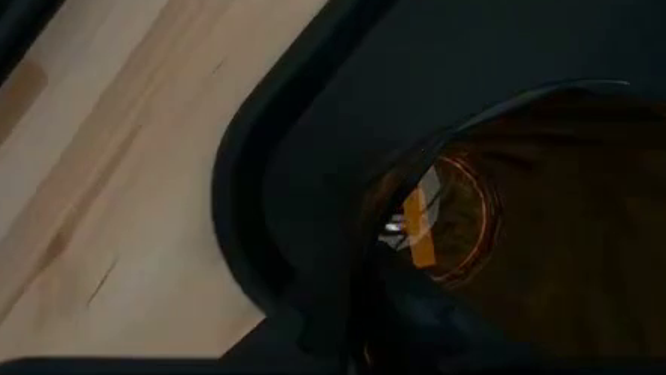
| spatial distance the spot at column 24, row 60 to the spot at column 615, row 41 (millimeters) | 281 |
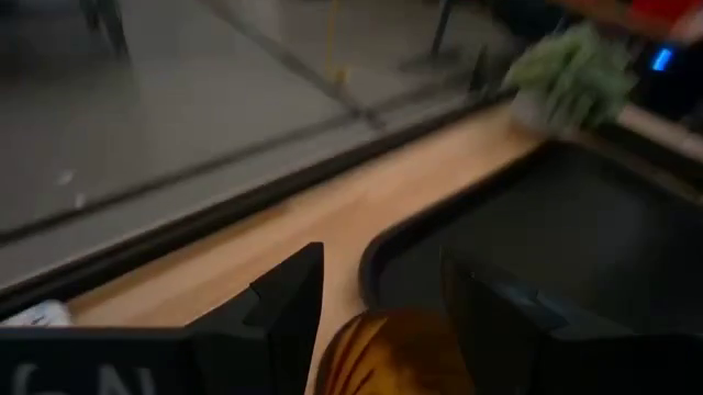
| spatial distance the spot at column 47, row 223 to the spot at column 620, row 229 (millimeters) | 1706 |
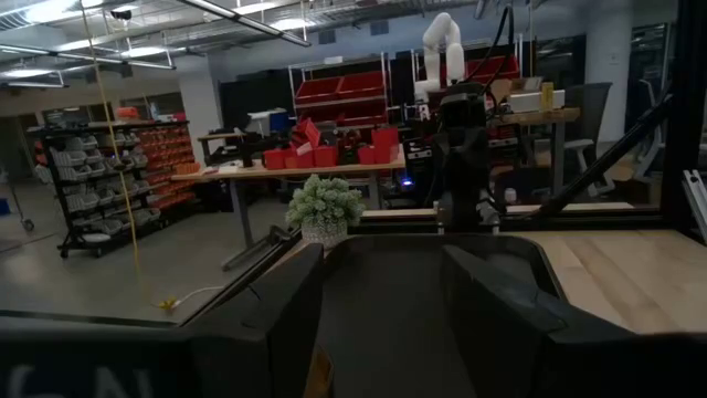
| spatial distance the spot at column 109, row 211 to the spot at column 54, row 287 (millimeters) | 1150 |
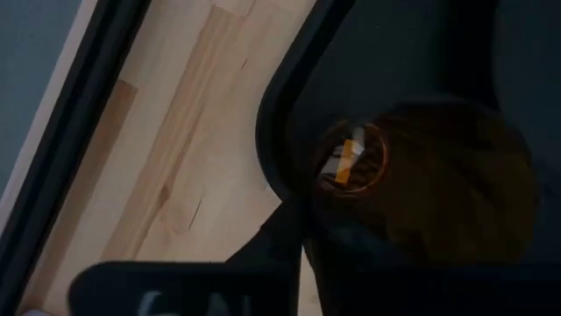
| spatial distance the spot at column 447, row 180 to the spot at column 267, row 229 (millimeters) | 188 |
